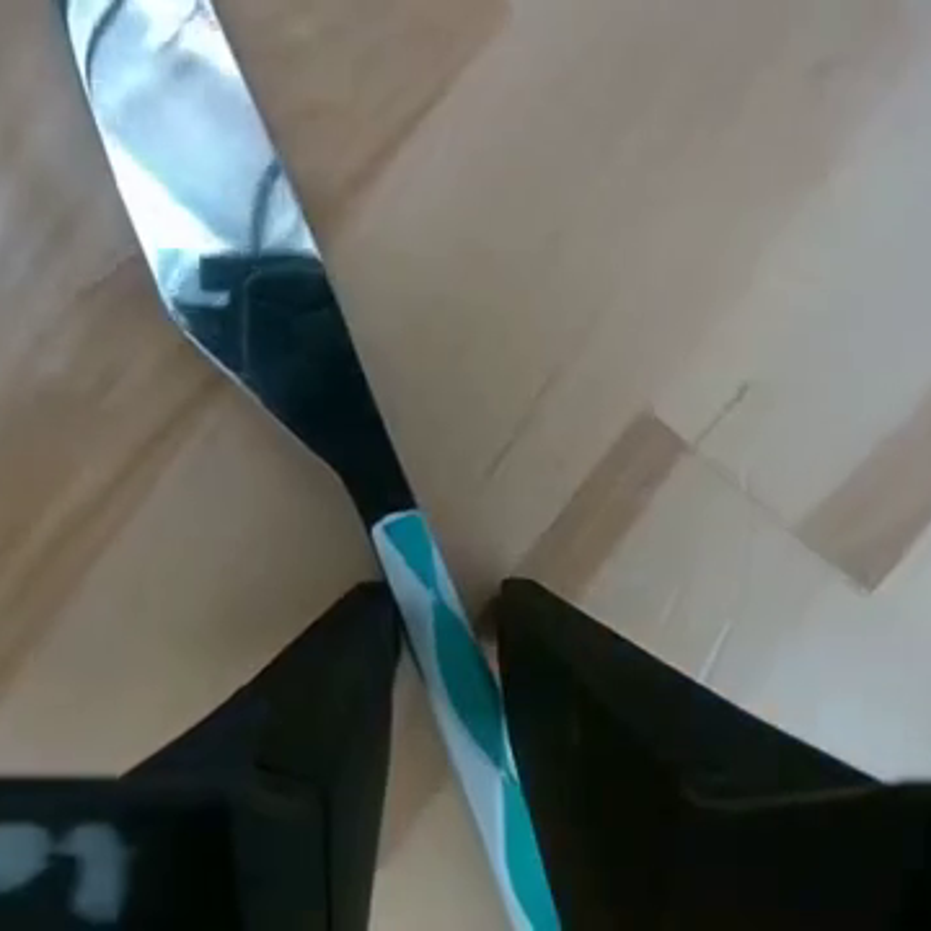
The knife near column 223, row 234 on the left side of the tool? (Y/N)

Y

